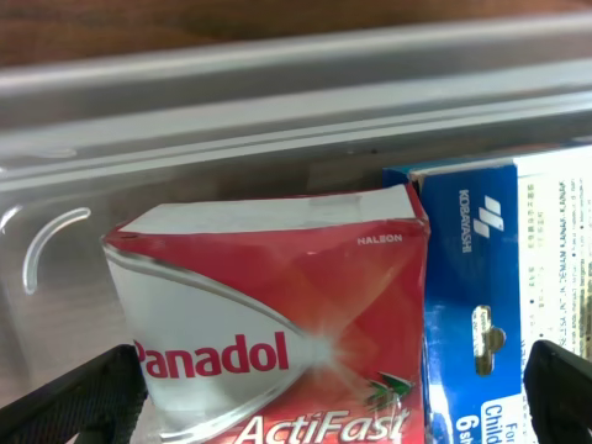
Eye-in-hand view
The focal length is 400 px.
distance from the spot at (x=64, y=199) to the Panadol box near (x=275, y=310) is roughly 82 millimeters
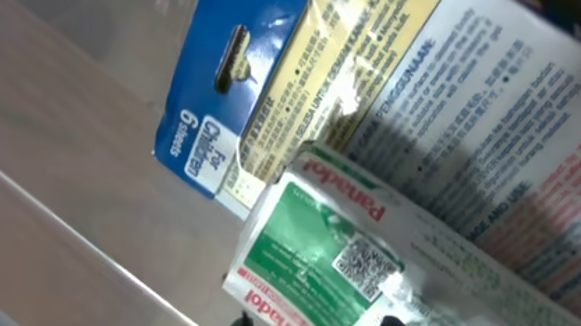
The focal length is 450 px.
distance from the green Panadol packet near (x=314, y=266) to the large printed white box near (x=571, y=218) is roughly 63 millimeters
